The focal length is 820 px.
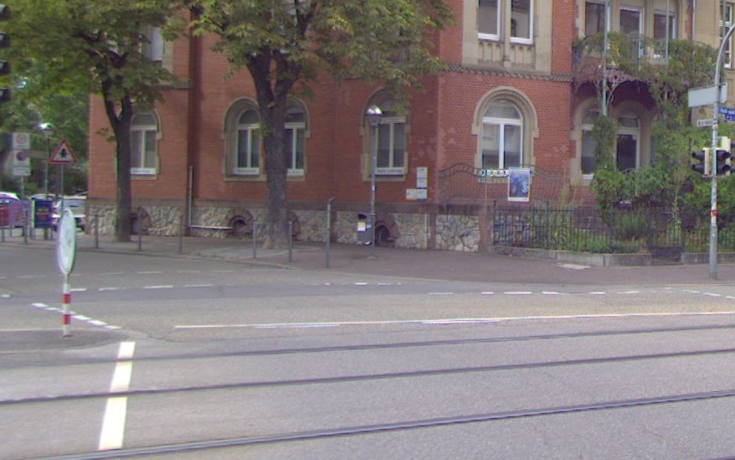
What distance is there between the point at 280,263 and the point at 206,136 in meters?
13.1

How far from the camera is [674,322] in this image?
937 cm

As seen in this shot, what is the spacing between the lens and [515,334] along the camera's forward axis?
8658 millimetres

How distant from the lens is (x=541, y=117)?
24920mm

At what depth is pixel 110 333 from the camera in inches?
354

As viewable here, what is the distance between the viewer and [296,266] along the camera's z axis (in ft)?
59.6

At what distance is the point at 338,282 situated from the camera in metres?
14.8

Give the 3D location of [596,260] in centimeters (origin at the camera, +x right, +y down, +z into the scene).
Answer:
(544, 71, 1918)

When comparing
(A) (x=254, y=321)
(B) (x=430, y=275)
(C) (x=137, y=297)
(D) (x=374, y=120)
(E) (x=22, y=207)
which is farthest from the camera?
(E) (x=22, y=207)

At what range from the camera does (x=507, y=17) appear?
2719 cm

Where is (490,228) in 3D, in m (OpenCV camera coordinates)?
(3.38, -0.04, 22.65)

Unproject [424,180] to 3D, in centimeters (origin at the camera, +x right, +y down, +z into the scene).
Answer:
(169, -138, 2439)

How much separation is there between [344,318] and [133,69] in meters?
19.1

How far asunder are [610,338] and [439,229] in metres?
15.7

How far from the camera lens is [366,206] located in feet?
85.8

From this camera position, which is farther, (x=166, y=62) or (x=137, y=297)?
(x=166, y=62)

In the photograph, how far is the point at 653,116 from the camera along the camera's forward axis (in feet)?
78.1

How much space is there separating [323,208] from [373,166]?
2375 millimetres

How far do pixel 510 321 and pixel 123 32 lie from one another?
2676cm

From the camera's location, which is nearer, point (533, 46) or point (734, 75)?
point (533, 46)

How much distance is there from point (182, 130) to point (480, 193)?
1293cm

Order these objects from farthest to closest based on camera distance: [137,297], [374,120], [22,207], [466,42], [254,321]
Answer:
[22,207], [374,120], [466,42], [137,297], [254,321]

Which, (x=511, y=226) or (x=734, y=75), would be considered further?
(x=734, y=75)
